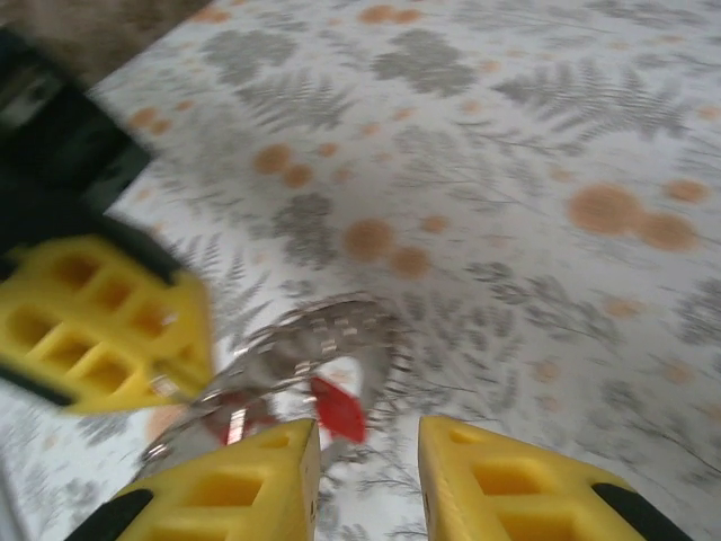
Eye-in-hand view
Prompt: which is deeper pixel [303, 94] or pixel [273, 304]
Response: pixel [303, 94]

Prompt: Is pixel [162, 365] more in the foreground than pixel [433, 284]? Yes or no?
Response: yes

Prompt: How far away from the viewer does pixel [578, 153] sit in metres? Just the number.
Response: 0.343

Prompt: Which one is deeper in the image, pixel [167, 171] or pixel [670, 289]?
Response: pixel [167, 171]

